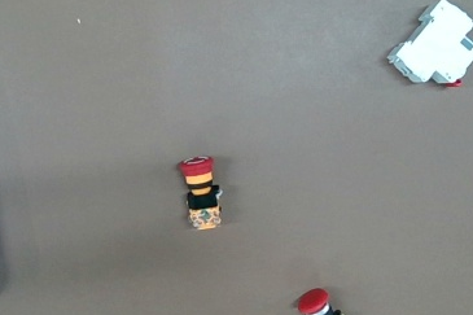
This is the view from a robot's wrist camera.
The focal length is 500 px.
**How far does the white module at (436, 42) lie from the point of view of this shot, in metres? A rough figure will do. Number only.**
0.51

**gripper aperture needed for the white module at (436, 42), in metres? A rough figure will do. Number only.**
0.09

